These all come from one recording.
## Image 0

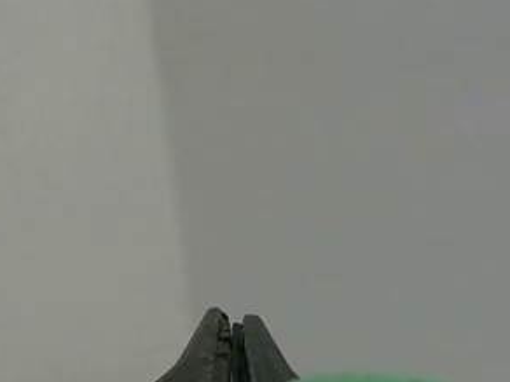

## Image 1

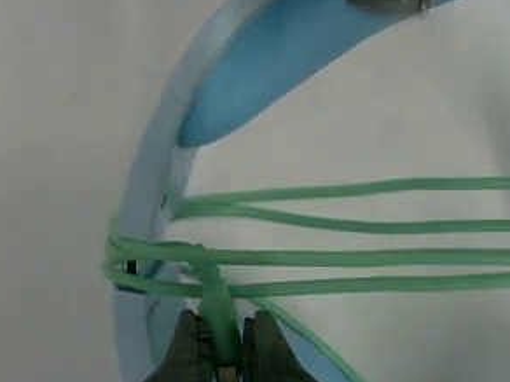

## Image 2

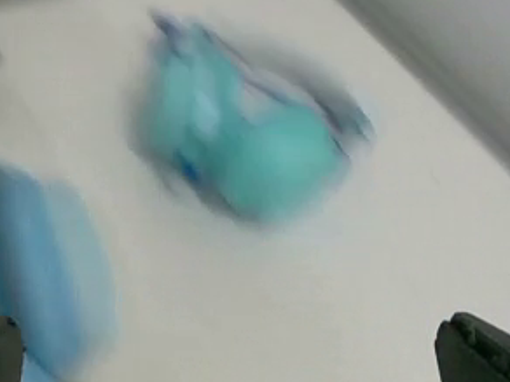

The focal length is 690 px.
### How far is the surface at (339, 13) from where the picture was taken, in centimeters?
68.8 centimetres

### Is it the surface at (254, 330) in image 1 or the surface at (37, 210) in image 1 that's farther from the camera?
the surface at (37, 210) in image 1

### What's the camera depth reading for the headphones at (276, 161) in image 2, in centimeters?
44.6 centimetres

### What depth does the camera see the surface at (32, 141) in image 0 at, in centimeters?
69.7 centimetres

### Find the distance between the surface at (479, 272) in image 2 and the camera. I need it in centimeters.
52.4 centimetres

